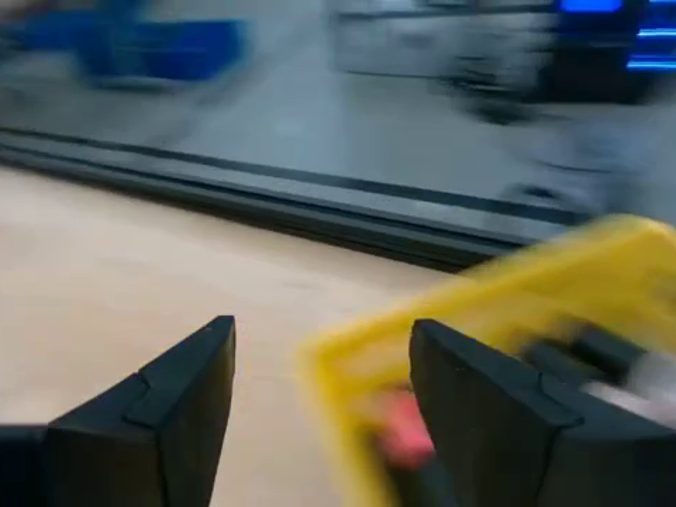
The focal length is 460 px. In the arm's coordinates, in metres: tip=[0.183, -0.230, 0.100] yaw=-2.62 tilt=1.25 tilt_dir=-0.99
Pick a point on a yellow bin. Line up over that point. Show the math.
Yellow bin: pixel (626, 275)
Where the gripper would land: (342, 453)
Offset right in the image ~ 0.124 m
Offset up in the image ~ 0.065 m
Image right, in the arm's axes = (cos(yaw), sin(yaw)) = (cos(-2.62), sin(-2.62)) = (-0.867, -0.498)
Image up, in the arm's axes = (-sin(yaw), cos(yaw)) = (0.498, -0.867)
Move = offset right * image right + offset up * image up = 0.124 * (-0.867, -0.498) + 0.065 * (0.498, -0.867) = (-0.075, -0.118) m
Goal = tip + move = (0.183, -0.230) + (-0.075, -0.118) = (0.108, -0.348) m
Length of the move = sqrt((-0.075)**2 + (-0.118)**2) = 0.140 m
Already lined up (within 0.02 m)? 0.140 >= 0.02, so no
